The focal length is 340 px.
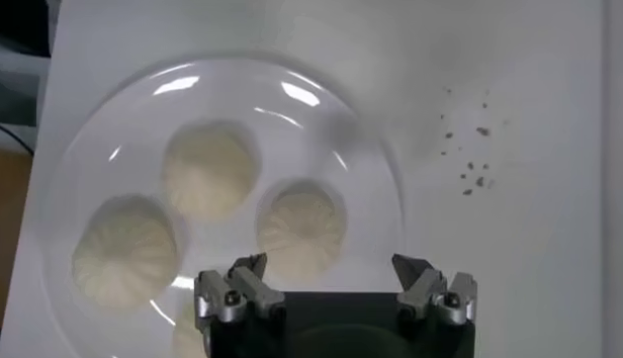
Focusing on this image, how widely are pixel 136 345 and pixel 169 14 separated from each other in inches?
12.41

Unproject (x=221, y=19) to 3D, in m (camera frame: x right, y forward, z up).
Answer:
(-0.091, 0.343, 0.162)

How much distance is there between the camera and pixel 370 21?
0.36m

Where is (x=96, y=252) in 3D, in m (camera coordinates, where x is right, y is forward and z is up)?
(-0.166, 0.258, -0.057)

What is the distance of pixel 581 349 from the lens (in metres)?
0.35

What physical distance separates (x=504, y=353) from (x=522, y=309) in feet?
0.16

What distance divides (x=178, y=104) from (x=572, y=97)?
17.11 inches

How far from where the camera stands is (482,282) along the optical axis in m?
0.35

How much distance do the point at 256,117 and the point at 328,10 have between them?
0.14 m

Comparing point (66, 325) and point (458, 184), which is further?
point (458, 184)

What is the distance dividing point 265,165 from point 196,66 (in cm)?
11.0

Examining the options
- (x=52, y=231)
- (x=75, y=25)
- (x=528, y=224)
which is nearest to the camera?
(x=52, y=231)

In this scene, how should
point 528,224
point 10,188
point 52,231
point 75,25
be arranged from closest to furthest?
point 52,231 < point 75,25 < point 528,224 < point 10,188

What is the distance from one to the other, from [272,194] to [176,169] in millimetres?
92

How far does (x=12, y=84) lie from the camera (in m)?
0.80

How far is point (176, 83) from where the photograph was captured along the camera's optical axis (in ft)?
1.02

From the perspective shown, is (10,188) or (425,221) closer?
(425,221)

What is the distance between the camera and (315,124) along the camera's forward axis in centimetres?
33.1

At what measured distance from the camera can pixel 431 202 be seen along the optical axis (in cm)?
35.2

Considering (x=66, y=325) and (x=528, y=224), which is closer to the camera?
(x=66, y=325)

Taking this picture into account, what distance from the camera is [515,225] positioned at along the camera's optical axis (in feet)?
1.18

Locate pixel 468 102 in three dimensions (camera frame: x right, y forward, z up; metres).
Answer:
(0.174, 0.368, 0.084)

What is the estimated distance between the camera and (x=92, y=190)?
297 millimetres
